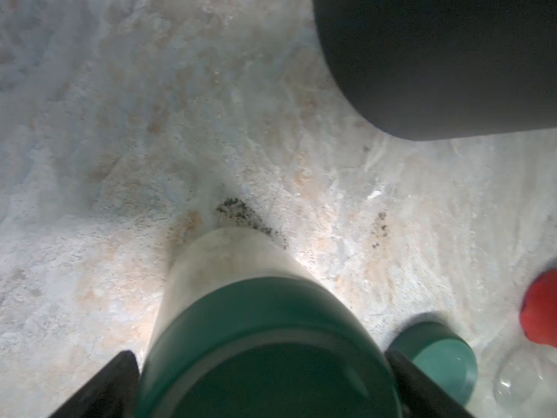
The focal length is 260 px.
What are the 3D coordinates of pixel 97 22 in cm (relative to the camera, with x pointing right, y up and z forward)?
(-10.2, 9.9, 13.8)

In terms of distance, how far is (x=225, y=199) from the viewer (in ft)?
0.56

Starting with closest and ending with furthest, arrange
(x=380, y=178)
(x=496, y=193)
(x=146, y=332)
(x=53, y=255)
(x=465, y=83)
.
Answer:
(x=465, y=83) → (x=53, y=255) → (x=146, y=332) → (x=380, y=178) → (x=496, y=193)

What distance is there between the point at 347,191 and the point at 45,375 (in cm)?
23.5

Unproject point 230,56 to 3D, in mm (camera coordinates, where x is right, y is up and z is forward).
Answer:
(-31, 90, 162)

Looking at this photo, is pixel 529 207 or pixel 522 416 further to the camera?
pixel 522 416

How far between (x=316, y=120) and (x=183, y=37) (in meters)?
0.10

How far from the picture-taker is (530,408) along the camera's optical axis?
0.29 m

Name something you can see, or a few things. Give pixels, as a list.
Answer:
- bin (470, 52)

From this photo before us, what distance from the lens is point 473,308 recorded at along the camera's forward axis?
0.25m

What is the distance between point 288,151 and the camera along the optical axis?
181 millimetres

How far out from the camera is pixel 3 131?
13.0 cm

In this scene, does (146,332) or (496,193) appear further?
(496,193)

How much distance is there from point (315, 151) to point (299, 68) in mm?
53

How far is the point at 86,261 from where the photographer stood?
15.0cm

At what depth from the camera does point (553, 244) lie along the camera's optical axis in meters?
0.27

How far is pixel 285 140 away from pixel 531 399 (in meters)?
0.37

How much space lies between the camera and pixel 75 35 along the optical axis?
0.14 m
